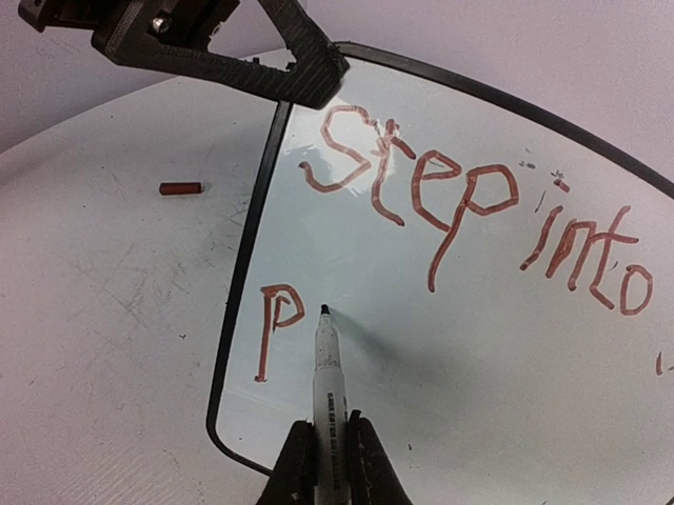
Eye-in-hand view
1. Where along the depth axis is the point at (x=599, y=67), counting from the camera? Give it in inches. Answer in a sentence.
From the lens, the point at (x=599, y=67) is about 14 inches away.
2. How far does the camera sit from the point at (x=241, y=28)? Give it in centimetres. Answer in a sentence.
Along the camera's viewing axis, the point at (x=241, y=28) is 60 centimetres out.
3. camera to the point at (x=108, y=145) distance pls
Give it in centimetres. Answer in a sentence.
The point at (x=108, y=145) sits 39 centimetres from the camera.
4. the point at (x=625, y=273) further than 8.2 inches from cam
no
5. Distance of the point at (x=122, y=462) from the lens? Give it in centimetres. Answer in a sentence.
From the lens, the point at (x=122, y=462) is about 18 centimetres away.
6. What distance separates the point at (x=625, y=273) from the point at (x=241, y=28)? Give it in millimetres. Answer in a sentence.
Measured point to point, the point at (x=625, y=273) and the point at (x=241, y=28) are 718 millimetres apart.
